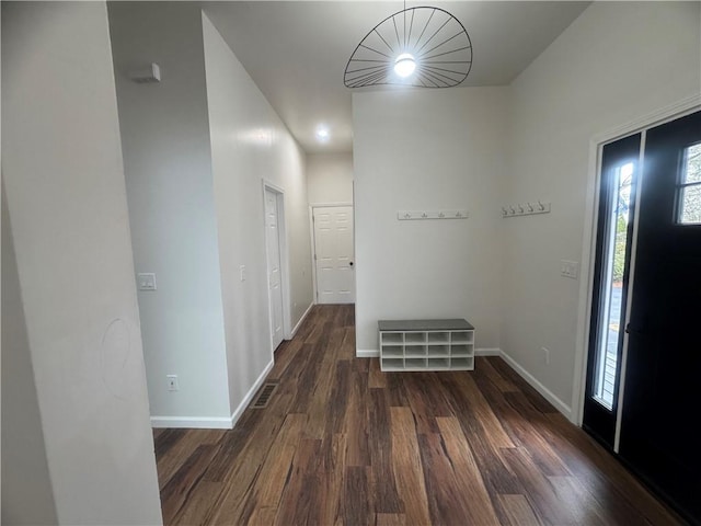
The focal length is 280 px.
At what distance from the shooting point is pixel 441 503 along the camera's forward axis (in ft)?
5.10

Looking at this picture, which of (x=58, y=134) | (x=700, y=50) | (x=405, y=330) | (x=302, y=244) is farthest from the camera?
(x=302, y=244)

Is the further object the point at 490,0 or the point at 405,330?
the point at 405,330

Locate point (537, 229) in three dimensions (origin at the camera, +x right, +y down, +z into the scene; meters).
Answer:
(1.68, -0.30, 2.56)

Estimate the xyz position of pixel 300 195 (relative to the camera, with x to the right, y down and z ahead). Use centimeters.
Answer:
(-87, -117, 495)

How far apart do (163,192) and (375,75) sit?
2.15 metres

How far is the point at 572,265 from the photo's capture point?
85.3 inches

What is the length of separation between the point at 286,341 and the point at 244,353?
1.55m

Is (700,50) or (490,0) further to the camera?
(490,0)

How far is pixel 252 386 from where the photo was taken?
2648mm

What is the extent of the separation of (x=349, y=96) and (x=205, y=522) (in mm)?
3733

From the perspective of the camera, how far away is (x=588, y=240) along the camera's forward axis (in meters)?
2.01

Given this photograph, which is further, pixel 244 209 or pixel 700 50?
pixel 244 209

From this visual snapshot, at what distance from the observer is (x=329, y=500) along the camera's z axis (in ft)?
5.24

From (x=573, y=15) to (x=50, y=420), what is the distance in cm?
335

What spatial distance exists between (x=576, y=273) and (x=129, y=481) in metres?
2.72

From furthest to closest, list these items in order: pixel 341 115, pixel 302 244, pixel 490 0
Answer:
pixel 302 244
pixel 341 115
pixel 490 0

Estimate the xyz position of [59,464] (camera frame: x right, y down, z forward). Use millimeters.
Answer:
(-611, 422, 597)

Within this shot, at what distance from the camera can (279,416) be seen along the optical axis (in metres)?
2.34

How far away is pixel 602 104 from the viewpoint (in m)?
1.88

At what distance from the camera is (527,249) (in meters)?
2.72

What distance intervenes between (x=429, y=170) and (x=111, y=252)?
3.00 m

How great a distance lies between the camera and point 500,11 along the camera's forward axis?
79.4 inches
